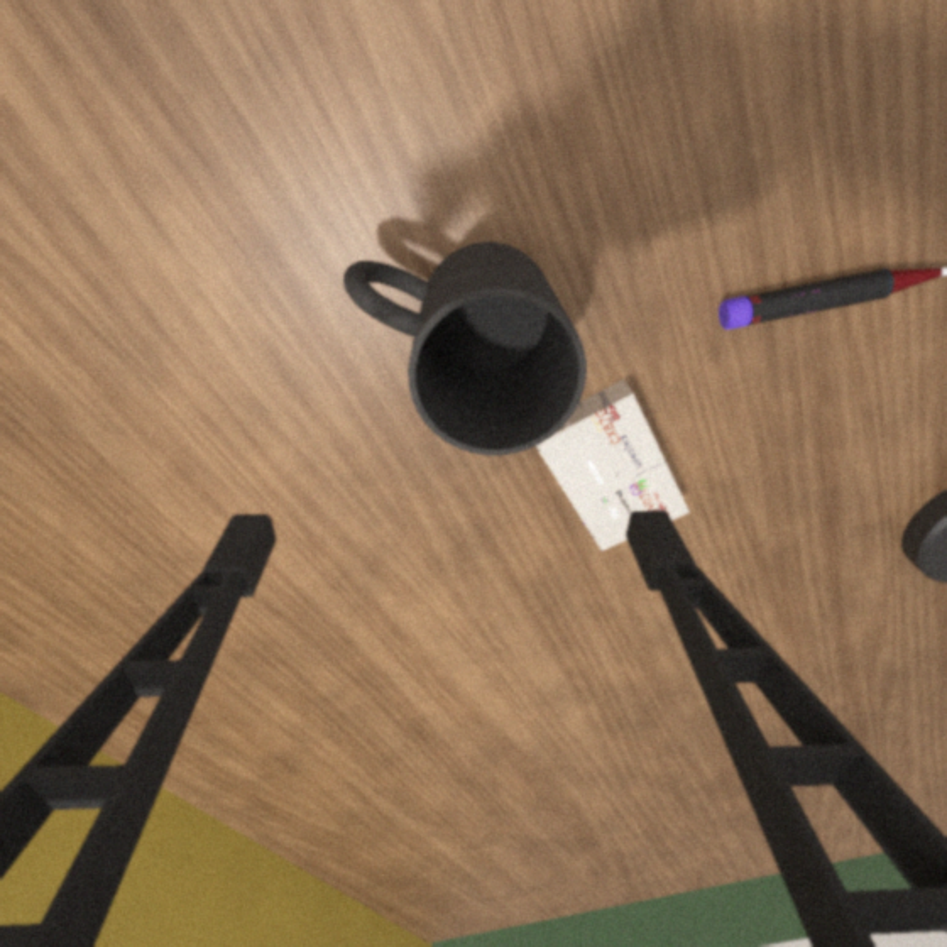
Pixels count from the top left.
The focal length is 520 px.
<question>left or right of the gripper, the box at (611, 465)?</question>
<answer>Right</answer>
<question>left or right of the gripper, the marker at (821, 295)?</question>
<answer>Right</answer>
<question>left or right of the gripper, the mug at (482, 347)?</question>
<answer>Right</answer>
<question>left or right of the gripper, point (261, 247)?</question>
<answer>Left</answer>
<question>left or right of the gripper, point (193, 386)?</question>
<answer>Left</answer>
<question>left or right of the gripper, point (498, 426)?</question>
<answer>Right</answer>
